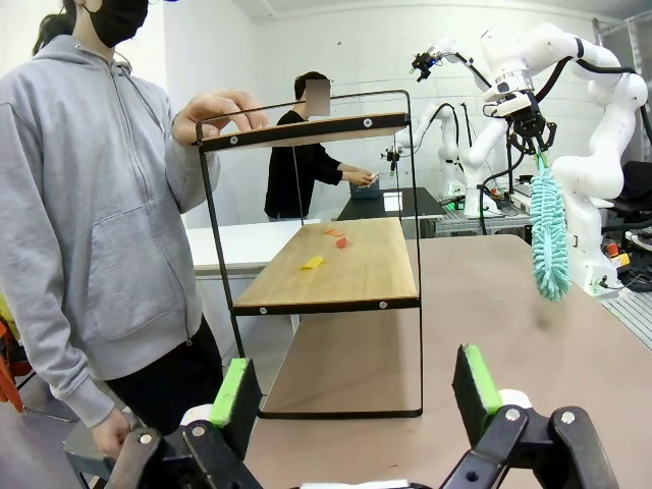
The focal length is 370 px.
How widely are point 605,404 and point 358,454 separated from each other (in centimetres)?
32.1

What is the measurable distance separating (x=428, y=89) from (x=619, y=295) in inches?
121.84

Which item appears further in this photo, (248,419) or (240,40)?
(240,40)

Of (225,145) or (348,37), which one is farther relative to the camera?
(348,37)

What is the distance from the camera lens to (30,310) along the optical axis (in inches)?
13.97

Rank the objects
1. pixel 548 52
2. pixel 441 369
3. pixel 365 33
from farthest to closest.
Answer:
pixel 365 33 > pixel 548 52 > pixel 441 369

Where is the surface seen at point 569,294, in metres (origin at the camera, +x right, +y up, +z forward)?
(0.499, -0.091, 0.639)

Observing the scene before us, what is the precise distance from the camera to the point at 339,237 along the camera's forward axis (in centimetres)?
61.1

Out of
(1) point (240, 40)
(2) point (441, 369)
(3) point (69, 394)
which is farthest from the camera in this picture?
(1) point (240, 40)

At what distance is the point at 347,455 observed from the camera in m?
0.359

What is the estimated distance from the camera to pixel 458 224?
193.7 cm

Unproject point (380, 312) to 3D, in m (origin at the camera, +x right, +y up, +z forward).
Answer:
(0.102, -0.117, 0.688)

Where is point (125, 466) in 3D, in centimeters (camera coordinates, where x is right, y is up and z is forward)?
(-5.4, -5.8, 7.6)

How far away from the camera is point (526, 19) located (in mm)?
2978

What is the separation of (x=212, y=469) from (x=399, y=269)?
14.97 inches

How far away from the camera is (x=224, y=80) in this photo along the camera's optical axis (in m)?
2.581

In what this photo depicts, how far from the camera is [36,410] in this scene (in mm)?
1546

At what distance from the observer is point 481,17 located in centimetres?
306.2

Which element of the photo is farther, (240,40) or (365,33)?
(365,33)

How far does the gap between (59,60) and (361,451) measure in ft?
2.216

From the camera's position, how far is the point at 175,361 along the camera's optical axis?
61.8cm

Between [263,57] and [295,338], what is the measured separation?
3.572 metres

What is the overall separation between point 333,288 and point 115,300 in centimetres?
33.8
